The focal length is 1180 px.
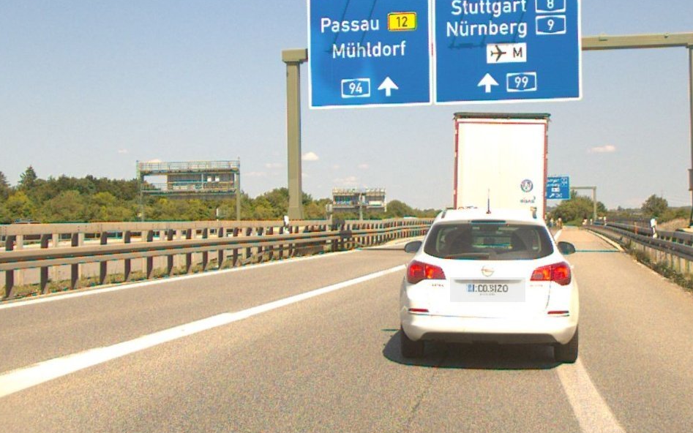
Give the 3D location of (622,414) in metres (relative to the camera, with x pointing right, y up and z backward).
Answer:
(2.09, -1.43, -8.96)

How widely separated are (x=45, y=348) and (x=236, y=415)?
4472mm

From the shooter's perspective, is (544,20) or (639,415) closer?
(639,415)

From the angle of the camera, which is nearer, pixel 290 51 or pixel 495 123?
pixel 495 123

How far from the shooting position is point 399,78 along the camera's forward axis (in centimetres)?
4316

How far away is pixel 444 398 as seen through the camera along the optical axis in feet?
31.3

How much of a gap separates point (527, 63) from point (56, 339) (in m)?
31.2

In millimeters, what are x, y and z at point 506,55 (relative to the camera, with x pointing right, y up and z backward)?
(5772, 5526, -42463)

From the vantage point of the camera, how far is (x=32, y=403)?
881 cm

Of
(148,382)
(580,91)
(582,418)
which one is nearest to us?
(582,418)

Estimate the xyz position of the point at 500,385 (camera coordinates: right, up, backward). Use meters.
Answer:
(1.32, -1.39, -10.20)

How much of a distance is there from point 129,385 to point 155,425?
180cm

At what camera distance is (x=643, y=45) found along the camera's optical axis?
41782 millimetres

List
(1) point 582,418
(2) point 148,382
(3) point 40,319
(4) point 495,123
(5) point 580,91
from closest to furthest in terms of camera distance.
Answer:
(1) point 582,418 → (2) point 148,382 → (3) point 40,319 → (4) point 495,123 → (5) point 580,91

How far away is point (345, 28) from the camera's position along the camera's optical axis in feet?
143

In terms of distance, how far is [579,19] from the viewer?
42.0 m

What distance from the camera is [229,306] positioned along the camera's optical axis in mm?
18250

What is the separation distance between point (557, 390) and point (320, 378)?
6.87ft

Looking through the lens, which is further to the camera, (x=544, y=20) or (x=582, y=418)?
(x=544, y=20)

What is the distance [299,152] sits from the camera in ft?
145

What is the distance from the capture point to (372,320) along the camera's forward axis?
1590cm

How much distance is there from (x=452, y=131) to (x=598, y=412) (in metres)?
23.1

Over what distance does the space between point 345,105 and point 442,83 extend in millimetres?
3653
